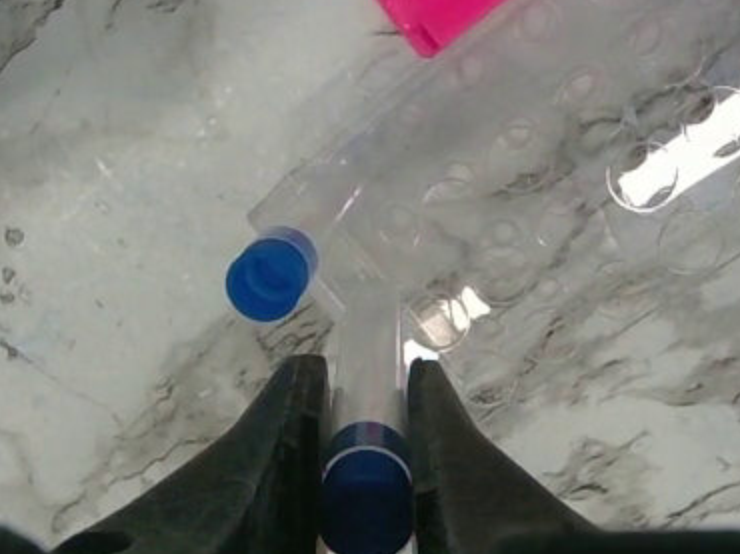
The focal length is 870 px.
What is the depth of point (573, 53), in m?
0.21
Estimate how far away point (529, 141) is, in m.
0.22
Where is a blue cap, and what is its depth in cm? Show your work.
Position in the image: (269, 273)
Opposite edges: (247, 248), (299, 300)
Size in pixels = sqrt((299 - 247)^2 + (300 - 248)^2) = 74 px
Real size ≈ 1.2 cm
Distance from the camera = focal length * real size / size in pixels = 870 * 1.2 / 74 = 14.1 cm
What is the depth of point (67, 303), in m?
0.25
